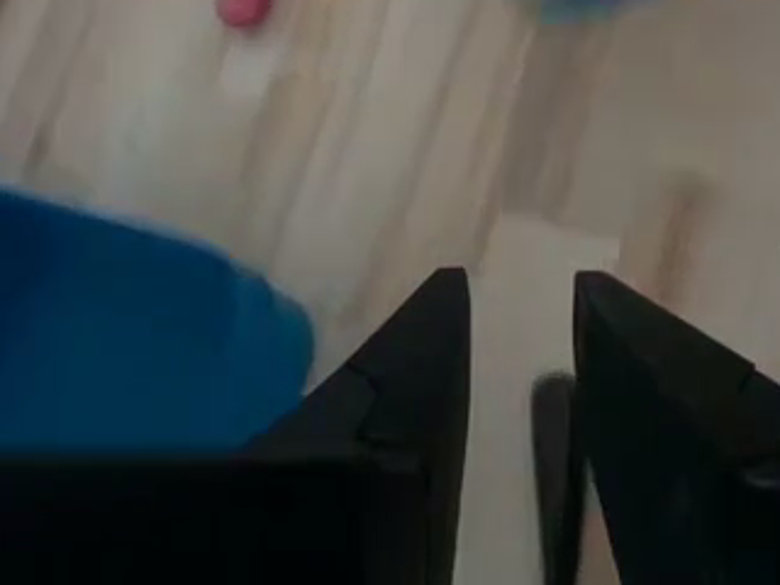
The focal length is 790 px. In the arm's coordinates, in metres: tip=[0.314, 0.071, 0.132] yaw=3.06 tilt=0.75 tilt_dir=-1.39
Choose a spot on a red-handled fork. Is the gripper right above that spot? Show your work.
Red-handled fork: at (244, 3)
Going straight down, the gripper lands at: (616, 403)
Gap right in the image: about -0.124 m
Gap up in the image: about 0.145 m
Image right, in the arm's axes = (cos(yaw), sin(yaw)) = (cos(3.06), sin(3.06)) = (-0.997, 0.082)
Image up, in the arm's axes = (-sin(yaw), cos(yaw)) = (-0.082, -0.997)
Move = gap right * image right + gap up * image up = -0.124 * (-0.997, 0.082) + 0.145 * (-0.082, -0.997) = (0.112, -0.155) m
New position = tip + move = (0.314, 0.071) + (0.112, -0.155) = (0.426, -0.084) m
Distance to move = sqrt(0.112^2 + (-0.155)^2) = 0.191 m
Lined up (within 0.02 m)? 0.191 >= 0.02, so no
